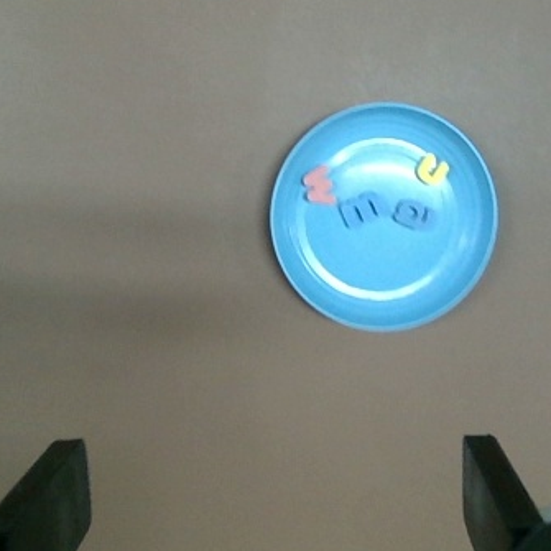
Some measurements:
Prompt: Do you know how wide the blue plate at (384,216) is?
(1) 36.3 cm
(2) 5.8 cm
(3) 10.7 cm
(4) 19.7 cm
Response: 4

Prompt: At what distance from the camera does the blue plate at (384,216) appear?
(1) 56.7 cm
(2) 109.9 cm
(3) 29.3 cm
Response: 1

